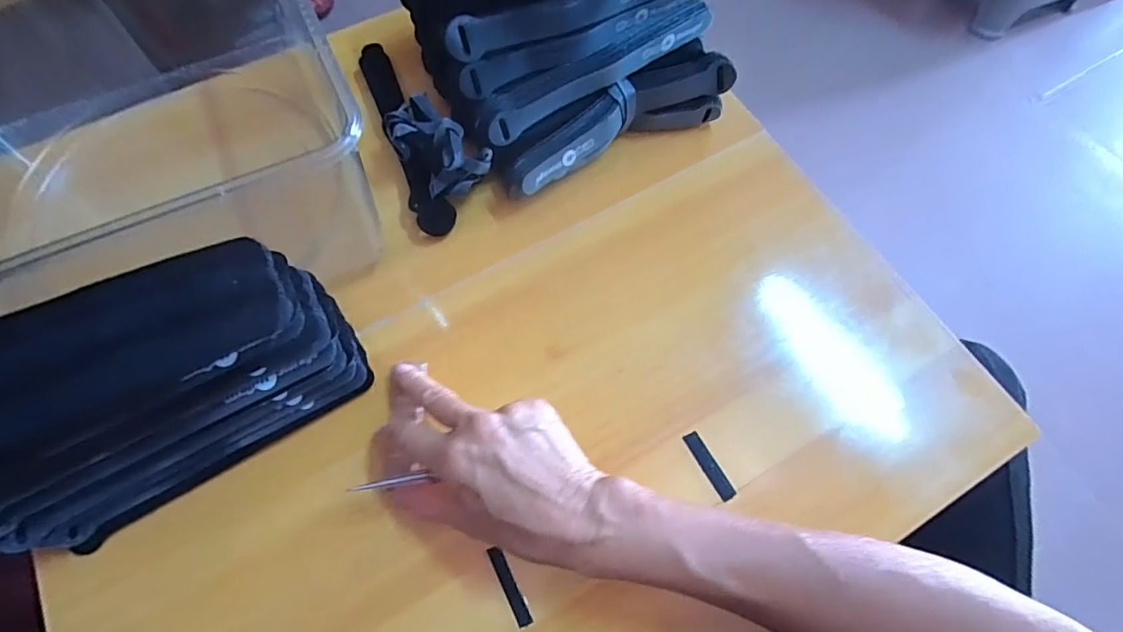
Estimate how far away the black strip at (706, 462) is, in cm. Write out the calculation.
Edge pixels: (687, 434), (731, 499)
Real size ≈ 5.1 cm
Size in pixels = √((731 − 687)² + (499 − 434)²) = 78 px
Focal length ≈ 520 px
Distance = focal length × real size / size in pixels = 520 × 5.1 / 78 = 34.0 cm
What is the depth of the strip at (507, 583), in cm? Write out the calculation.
Edge pixels: (493, 547), (527, 626)
Real size ≈ 5.2 cm
Size in pixels = √((527 − 493)² + (626 − 547)²) = 86 px
Distance = focal length × real size / size in pixels = 520 × 5.2 / 86 = 31.4 cm
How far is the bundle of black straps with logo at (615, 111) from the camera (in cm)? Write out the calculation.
Edge pixels: (503, 184), (733, 65)
Real size ≈ 20.7 cm
Size in pixels = √((733 − 503)² + (184 − 65)²) = 259 px
Distance = focal length × real size / size in pixels = 520 × 20.7 / 259 = 41.6 cm
